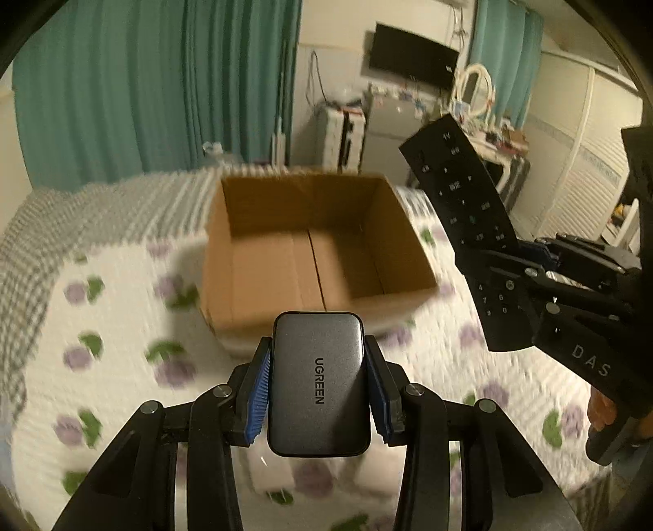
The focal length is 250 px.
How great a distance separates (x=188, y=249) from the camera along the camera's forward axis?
31.9cm

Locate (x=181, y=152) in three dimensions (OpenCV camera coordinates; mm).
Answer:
(-1135, -1058, 1670)

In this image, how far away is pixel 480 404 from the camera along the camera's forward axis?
0.061 m

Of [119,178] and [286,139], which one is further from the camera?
[286,139]

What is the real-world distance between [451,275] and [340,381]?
332 mm

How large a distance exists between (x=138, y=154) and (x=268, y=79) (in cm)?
115.6

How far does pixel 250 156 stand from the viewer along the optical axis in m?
1.980

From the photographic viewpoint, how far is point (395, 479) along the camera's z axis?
17.3 cm

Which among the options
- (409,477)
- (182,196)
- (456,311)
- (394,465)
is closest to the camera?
(409,477)

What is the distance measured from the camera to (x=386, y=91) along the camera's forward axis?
1360 mm

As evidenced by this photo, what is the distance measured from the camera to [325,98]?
1591 mm

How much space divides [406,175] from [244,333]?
6.313ft

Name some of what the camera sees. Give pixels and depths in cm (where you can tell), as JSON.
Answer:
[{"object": "small fridge", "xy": [391, 130], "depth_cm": 147.0}, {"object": "wall television", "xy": [412, 56]}, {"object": "remote", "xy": [461, 204]}, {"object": "grey UGREEN charger", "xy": [319, 384], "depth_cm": 9.4}]

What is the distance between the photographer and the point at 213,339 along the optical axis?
262 mm

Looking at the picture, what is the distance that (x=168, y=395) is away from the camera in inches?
8.11

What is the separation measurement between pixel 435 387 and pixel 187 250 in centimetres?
36.6

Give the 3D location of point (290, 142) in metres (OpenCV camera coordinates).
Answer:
(-0.223, -1.154, 1.885)

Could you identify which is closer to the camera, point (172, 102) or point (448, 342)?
point (448, 342)
